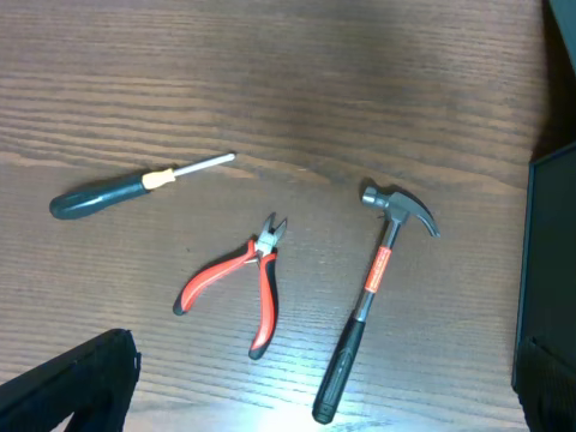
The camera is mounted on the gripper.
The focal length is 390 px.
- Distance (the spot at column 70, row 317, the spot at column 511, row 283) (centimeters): 35.6
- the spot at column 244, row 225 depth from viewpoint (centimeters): 32.2
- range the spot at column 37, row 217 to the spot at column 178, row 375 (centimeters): 17.5
